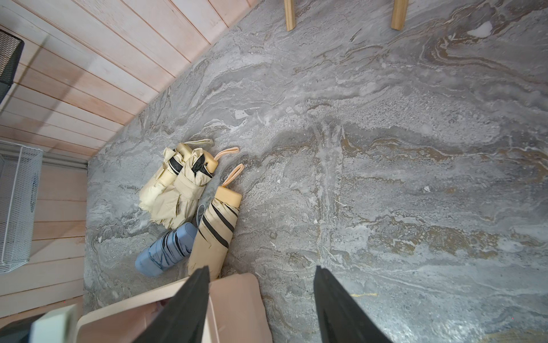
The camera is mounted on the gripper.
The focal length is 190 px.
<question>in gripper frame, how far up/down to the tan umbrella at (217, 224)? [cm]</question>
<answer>Go 14.7 cm down.</answer>
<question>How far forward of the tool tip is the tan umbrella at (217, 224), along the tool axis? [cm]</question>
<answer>20.2 cm forward.</answer>
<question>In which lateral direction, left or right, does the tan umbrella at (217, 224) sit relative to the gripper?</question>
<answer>Left, judging by the image.</answer>
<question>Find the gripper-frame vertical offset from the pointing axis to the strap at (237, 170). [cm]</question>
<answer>Move 8.5 cm down.</answer>
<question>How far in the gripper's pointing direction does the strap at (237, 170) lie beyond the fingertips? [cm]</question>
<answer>About 27.8 cm.</answer>
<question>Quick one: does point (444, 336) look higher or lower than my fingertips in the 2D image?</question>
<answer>Point (444, 336) is lower in the 2D image.</answer>
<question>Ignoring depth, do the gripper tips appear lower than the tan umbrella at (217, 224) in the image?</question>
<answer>Yes.</answer>
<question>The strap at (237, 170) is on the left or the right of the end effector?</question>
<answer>Pretty sure it's left.</answer>
